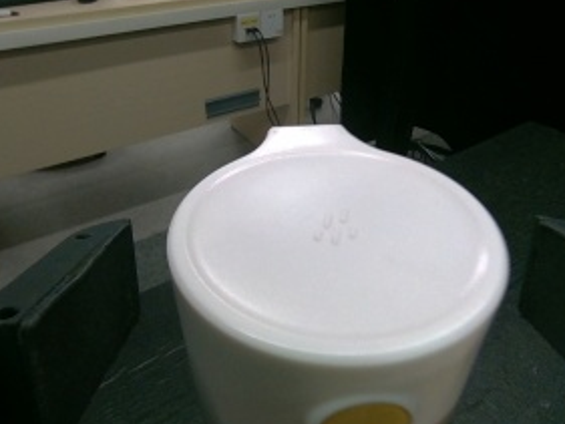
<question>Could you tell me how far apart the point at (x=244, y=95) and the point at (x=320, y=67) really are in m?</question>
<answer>0.35 m</answer>
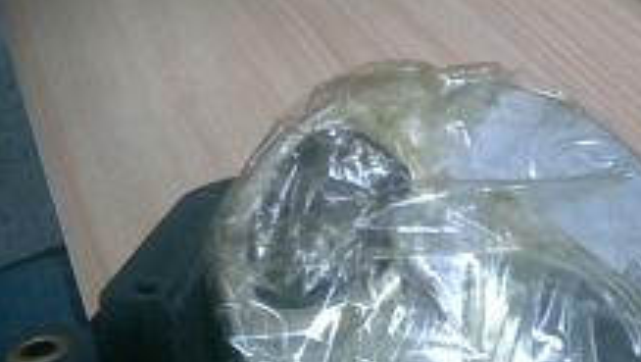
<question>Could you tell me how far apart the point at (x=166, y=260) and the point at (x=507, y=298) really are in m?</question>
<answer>0.04 m</answer>
